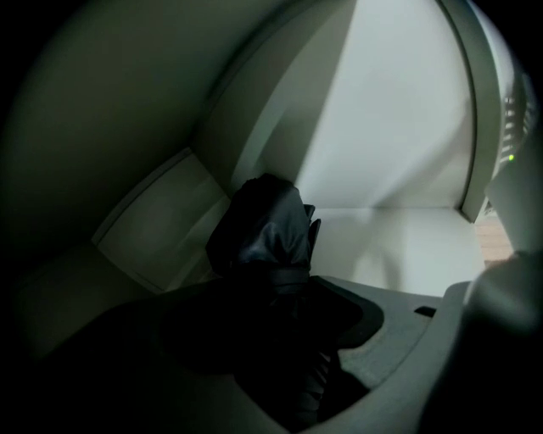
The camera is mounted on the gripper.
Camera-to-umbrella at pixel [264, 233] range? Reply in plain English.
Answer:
The z-distance from the camera to the umbrella at pixel [264, 233] is 101 mm.
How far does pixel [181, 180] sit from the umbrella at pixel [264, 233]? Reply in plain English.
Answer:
The umbrella at pixel [264, 233] and pixel [181, 180] sit about 256 mm from each other.
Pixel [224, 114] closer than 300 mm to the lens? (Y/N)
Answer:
Y.
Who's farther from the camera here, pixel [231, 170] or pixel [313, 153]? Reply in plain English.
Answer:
Comparing pixel [313, 153] and pixel [231, 170], the more distant object is pixel [231, 170].
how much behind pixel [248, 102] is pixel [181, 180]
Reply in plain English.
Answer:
The extra depth of pixel [181, 180] over pixel [248, 102] is 128 mm.
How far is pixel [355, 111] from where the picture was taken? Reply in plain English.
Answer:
Pixel [355, 111] is at a depth of 75 mm.
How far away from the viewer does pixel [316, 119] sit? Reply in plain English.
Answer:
Pixel [316, 119] has a depth from the camera of 96 mm.
